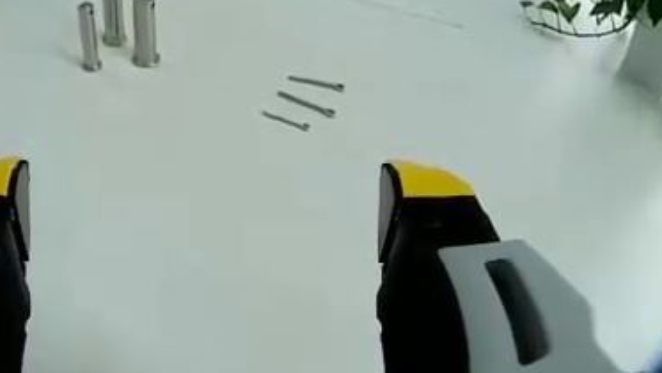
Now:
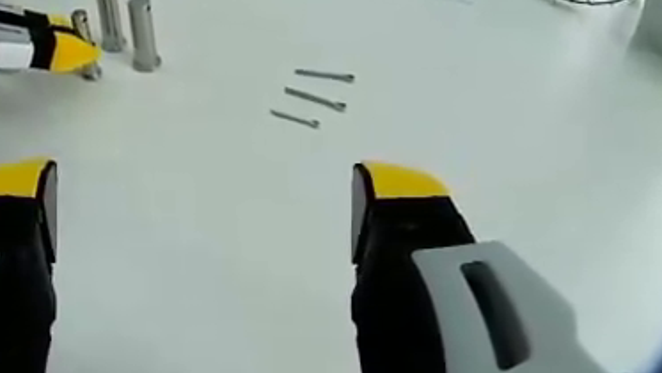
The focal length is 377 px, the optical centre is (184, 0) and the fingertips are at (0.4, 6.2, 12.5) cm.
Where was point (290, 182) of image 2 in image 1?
[280, 180]
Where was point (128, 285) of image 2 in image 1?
[119, 274]
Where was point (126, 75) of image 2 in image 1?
[126, 69]
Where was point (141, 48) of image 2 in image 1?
[141, 44]
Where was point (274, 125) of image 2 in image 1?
[266, 126]
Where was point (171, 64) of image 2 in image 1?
[169, 62]
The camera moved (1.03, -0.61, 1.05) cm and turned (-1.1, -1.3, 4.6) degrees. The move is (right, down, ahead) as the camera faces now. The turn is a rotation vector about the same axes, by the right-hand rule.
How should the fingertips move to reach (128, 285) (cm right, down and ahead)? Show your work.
Same point in image 1: (119, 274)
Lens distortion: too large to triangulate
Depth by eye ≈ 15.1 cm
Right of the camera ≈ -2.9 cm
Down from the camera ≈ 14.6 cm
Offset = (right, down, depth) - fingertips = (-2.9, 14.6, 15.1) - (0.4, 6.2, 12.5) = (-3.3, 8.4, 2.6) cm
Would the fingertips close on that exact spot? no
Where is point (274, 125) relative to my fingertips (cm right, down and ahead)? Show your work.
Same point in image 1: (266, 126)
Lens distortion: small
Corrected for the turn = (266, 126) rotated by (1.1, 1.3, -4.6) degrees = (284, 111)
Disparity in y = 111 - 125 = -14 px
Pixels from centre = 111 - 0 = 111 px
Depth = (focal length * move down - pixels from centre * move ahead) / disparity = (377 * (-0.61) - 111 * 1.05) / (-14) = (-229.97 - 116.55) / (-14) = -346.52 / (-14) = 24.8 cm
Right of the camera ≈ 6.3 cm
Down from the camera ≈ 8.7 cm
Offset = (right, down, depth) - fingertips = (6.3, 8.7, 24.8) - (0.4, 6.2, 12.5) = (5.9, 2.5, 12.3) cm
Would the fingertips close on that exact spot? no
